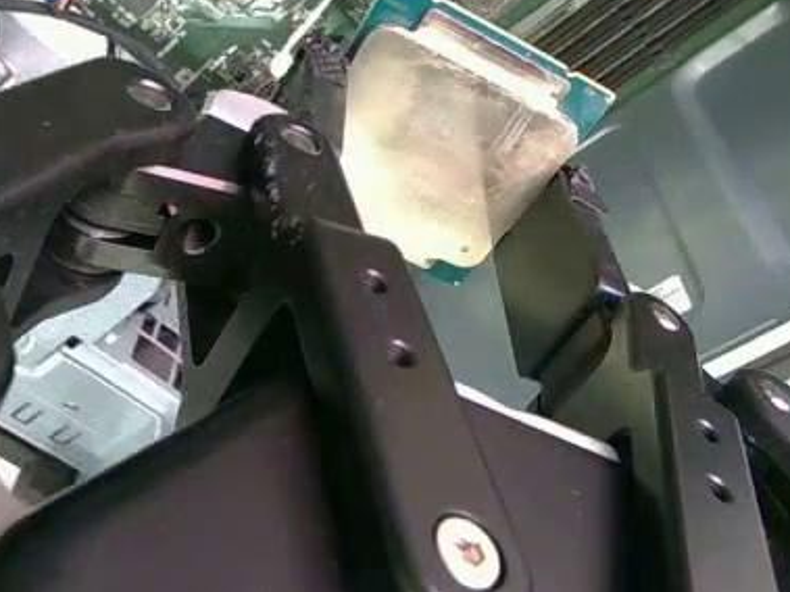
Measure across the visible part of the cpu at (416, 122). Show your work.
Real size ~ 4.0 cm
Edges: (347, 84), (538, 190)
Apparent size = sqrt((538 - 347)**2 + (190 - 84)**2) = 218 px
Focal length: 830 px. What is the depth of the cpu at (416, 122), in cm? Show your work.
Distance from the camera = focal length * real size / apparent size = 830 * 4.0 / 218 = 15.2 cm
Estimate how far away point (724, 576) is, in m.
0.073
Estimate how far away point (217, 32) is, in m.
0.329
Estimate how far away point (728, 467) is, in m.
0.088
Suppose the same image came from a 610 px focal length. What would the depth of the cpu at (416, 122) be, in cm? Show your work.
Distance from the camera = focal length * real size / apparent size = 610 * 4.0 / 218 = 11.2 cm
